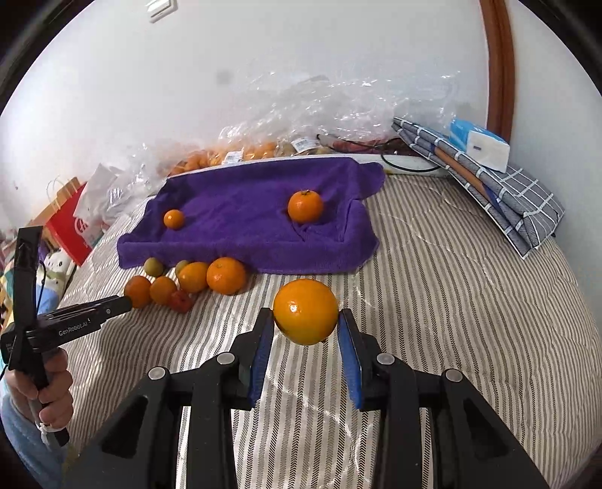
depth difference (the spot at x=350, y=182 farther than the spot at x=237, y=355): 212 mm
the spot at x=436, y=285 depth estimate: 199 mm
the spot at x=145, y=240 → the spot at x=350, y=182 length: 316 mm
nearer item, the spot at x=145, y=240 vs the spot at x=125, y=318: the spot at x=125, y=318
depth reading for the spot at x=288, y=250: 215 mm
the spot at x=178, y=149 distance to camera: 436 mm
